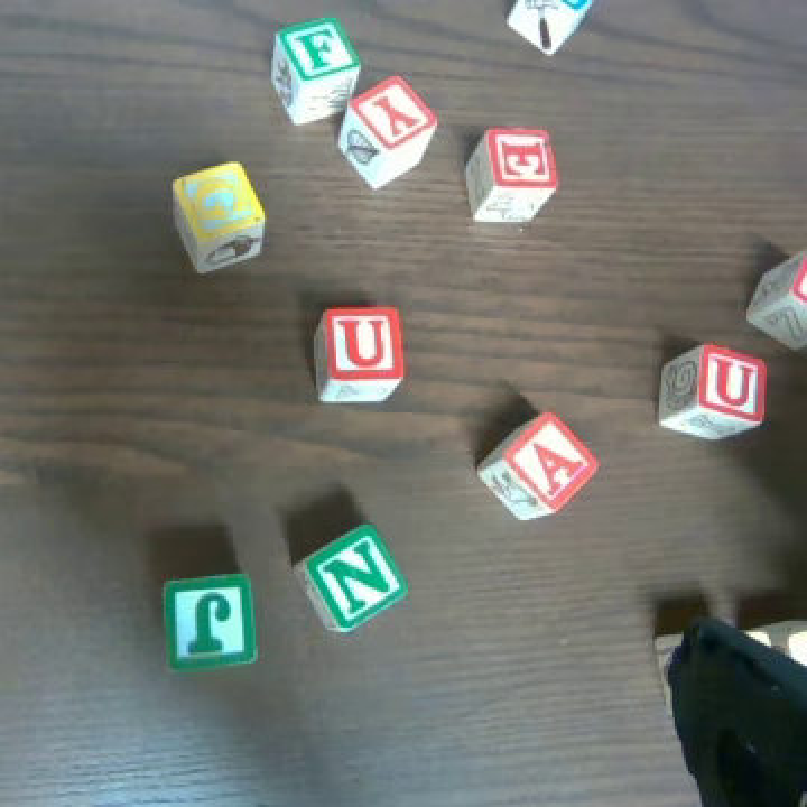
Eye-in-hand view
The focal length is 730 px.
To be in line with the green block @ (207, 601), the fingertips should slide 3.5 centimeters to the left.
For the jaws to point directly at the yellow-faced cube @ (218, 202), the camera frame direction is up.
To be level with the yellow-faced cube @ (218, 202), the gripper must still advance 23.1 centimeters.
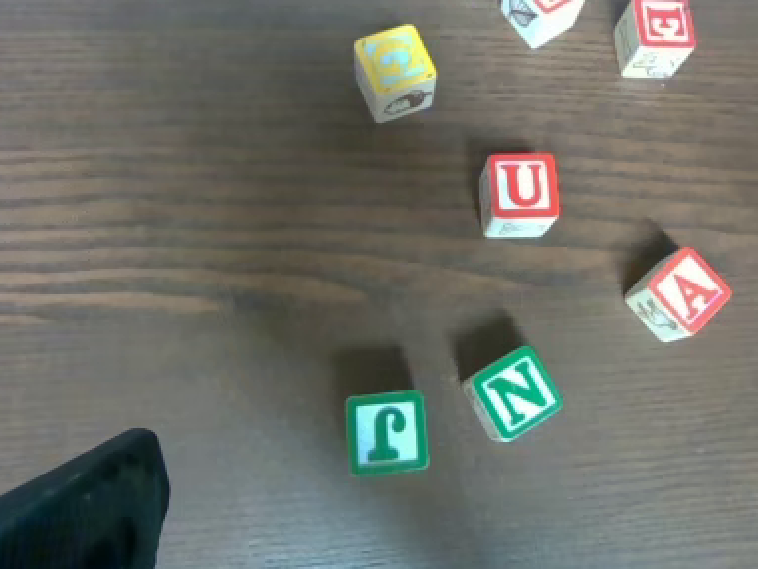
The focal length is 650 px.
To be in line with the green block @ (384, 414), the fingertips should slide 3.5 centimeters to the left.
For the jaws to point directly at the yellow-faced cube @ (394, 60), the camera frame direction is up.
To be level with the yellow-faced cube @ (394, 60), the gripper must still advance 23.1 centimeters.
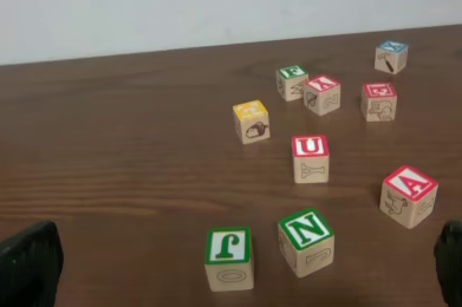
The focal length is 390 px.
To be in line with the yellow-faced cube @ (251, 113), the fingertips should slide 0.6 centimeters to the right.
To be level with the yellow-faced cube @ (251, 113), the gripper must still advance 27.4 centimeters.
